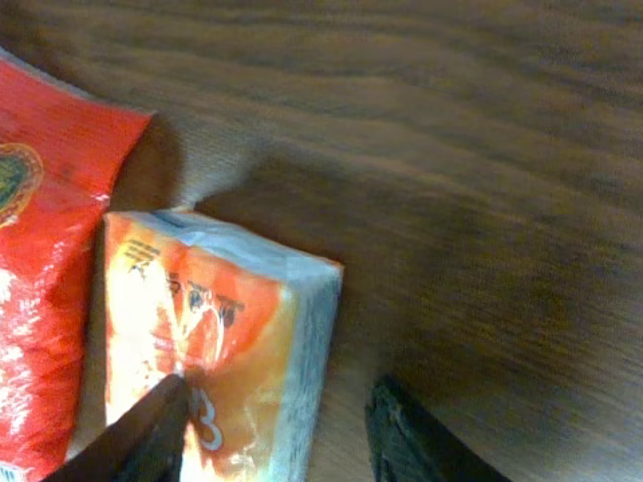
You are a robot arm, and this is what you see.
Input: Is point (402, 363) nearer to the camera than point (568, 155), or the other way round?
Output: Point (568, 155), by the look of it.
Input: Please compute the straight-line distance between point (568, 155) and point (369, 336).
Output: Around 5.2 cm.
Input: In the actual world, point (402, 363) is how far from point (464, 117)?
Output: Close to 5.2 cm.
